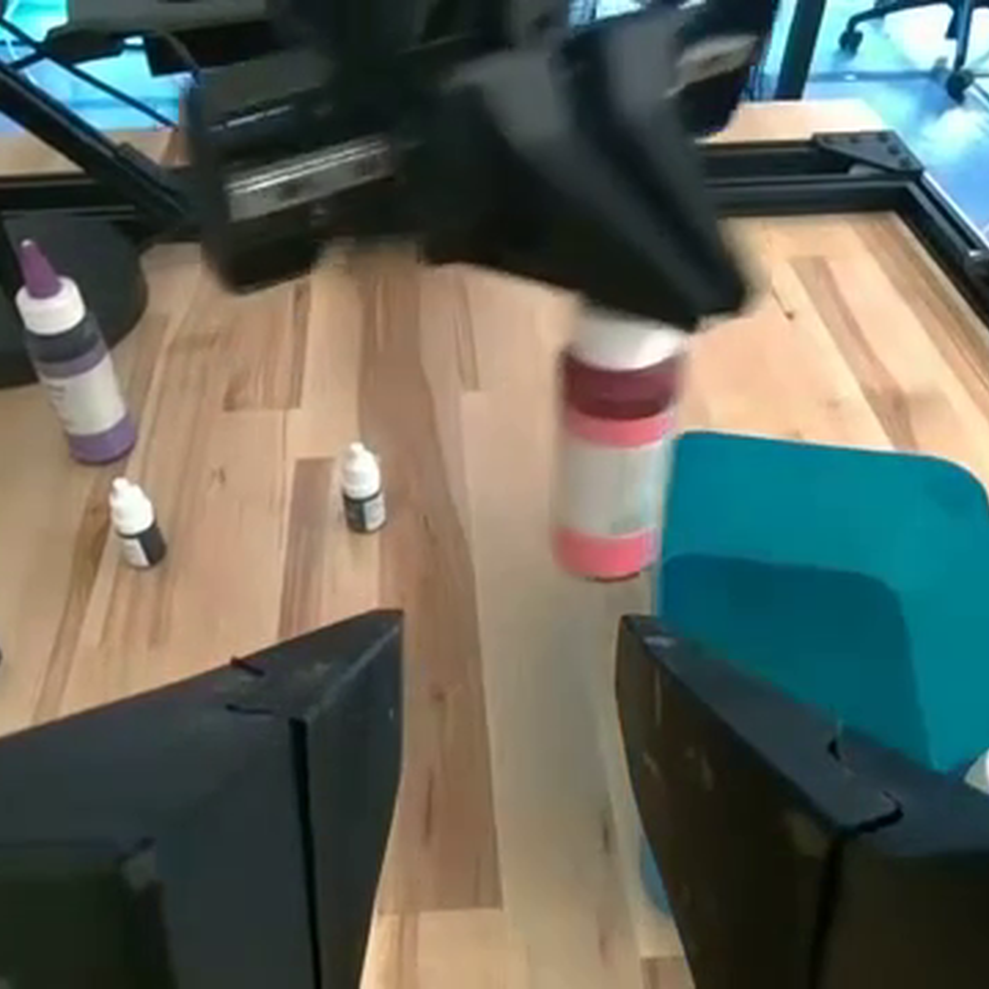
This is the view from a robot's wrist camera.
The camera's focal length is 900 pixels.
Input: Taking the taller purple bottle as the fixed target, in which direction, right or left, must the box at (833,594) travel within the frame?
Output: left
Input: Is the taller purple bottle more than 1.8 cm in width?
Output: yes
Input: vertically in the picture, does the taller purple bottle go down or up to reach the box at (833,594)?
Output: down
